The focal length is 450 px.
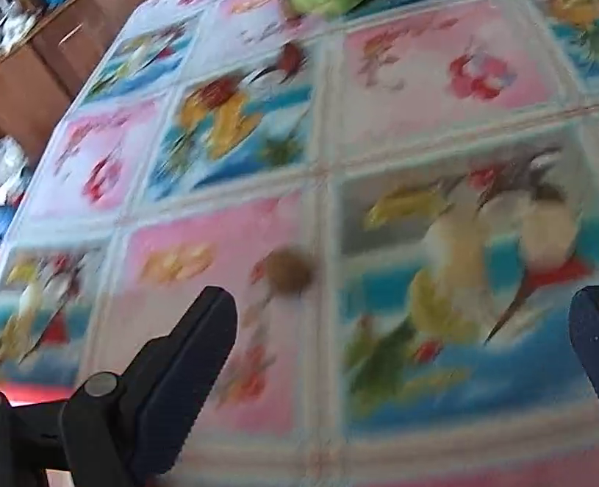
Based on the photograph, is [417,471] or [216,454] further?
[216,454]

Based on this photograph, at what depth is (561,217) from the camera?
0.556 feet

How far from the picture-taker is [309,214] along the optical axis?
22.9 centimetres

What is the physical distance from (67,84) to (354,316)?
55.66 inches

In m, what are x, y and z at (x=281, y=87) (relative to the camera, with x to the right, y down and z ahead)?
(-0.015, -0.107, 0.303)

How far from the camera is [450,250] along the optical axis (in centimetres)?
18.7

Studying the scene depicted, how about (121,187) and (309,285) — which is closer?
(309,285)

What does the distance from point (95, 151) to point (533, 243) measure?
34.1 cm

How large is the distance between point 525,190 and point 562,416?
10.2 cm

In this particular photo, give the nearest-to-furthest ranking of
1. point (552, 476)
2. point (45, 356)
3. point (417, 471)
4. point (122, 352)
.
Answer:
1. point (552, 476)
2. point (417, 471)
3. point (122, 352)
4. point (45, 356)

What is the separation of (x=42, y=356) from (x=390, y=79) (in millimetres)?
288

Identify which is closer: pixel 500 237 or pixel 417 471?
pixel 417 471

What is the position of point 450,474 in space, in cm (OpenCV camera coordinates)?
(4.8, 8.5, 14.0)

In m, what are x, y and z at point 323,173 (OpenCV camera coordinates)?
(0.012, -0.037, 0.241)

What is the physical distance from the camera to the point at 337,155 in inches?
9.60

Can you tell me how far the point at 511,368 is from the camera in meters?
0.151

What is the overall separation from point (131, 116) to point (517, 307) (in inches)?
13.46

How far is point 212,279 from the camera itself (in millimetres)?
234

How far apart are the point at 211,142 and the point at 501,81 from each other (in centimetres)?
19.1

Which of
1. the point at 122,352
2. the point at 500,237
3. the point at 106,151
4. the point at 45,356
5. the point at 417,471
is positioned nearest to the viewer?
the point at 417,471

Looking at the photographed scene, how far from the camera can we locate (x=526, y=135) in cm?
19.8

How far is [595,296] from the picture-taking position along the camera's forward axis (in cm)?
8.9

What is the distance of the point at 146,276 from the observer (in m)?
0.256
